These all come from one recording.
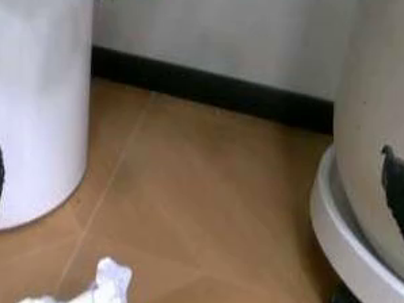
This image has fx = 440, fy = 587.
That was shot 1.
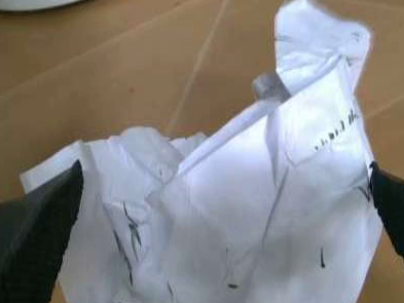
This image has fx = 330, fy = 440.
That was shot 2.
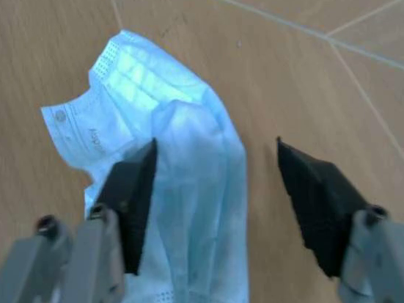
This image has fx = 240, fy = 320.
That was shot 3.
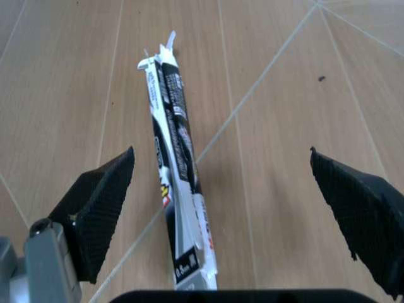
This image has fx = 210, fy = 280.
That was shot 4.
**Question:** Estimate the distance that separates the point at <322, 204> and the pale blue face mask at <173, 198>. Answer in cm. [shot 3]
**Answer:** 7.4 cm

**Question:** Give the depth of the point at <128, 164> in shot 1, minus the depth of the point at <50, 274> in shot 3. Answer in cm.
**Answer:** 76.9 cm

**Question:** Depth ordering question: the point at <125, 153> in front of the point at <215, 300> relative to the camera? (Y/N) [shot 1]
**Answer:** N

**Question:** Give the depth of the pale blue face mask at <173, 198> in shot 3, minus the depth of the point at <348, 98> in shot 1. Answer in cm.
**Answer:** -50.3 cm

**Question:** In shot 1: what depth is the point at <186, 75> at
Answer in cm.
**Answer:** 104.0 cm

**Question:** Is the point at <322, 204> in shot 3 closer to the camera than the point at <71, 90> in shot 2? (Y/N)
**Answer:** Y

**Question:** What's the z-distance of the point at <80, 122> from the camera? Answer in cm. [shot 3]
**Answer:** 14.2 cm

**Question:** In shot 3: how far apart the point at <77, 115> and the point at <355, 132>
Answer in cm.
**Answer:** 18.5 cm

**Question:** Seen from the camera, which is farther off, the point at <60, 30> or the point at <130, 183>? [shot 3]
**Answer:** The point at <60, 30>

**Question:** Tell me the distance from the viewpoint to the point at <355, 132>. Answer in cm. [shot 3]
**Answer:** 16.6 cm

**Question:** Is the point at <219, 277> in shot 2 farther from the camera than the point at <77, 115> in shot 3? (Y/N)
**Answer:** N

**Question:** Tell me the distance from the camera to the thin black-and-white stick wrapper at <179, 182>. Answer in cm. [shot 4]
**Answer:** 16.5 cm

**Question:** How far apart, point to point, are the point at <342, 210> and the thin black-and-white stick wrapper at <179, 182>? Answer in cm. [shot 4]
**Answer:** 10.9 cm

